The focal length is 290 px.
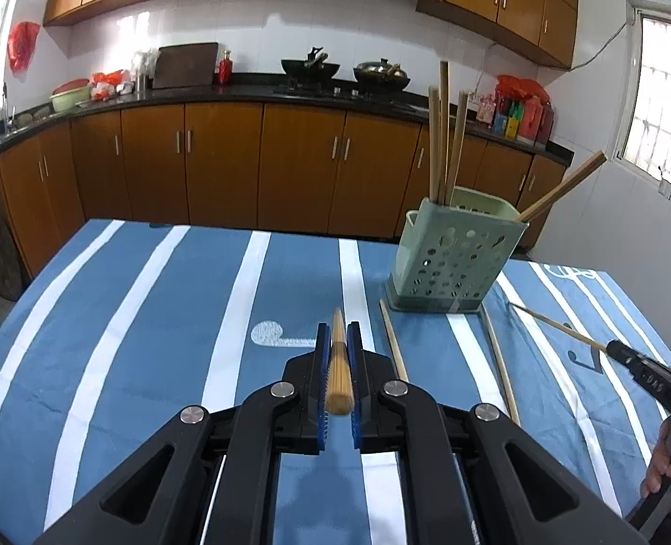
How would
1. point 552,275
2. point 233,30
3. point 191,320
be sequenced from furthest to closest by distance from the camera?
point 233,30, point 552,275, point 191,320

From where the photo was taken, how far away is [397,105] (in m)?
1.346

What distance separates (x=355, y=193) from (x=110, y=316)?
135.8cm

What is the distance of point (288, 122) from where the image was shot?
3.979ft

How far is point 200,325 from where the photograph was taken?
28.5 cm

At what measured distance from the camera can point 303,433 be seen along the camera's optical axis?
0.063 meters

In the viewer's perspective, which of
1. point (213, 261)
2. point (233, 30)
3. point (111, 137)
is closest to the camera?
point (213, 261)

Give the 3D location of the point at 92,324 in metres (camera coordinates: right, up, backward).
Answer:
(-0.273, -0.062, -0.244)

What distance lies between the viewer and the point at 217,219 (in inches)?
58.00

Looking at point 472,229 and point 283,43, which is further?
point 283,43

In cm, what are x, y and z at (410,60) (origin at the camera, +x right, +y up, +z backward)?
(49.0, 138.4, -151.7)

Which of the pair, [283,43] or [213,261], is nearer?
[213,261]

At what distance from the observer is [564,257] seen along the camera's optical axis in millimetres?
1571

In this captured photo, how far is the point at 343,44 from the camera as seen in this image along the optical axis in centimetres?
142.6

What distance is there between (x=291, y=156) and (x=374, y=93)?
60.9 cm

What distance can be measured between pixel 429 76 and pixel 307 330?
1.995 m

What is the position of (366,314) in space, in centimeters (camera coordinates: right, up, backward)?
(3.6, -4.9, -34.1)

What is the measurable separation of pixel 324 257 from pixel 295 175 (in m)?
1.081

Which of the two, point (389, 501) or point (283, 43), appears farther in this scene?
point (283, 43)

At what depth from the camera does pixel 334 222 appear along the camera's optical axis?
1.578 m

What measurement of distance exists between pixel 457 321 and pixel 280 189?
124.7cm

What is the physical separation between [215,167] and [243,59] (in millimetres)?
814

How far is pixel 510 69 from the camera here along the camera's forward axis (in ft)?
5.027
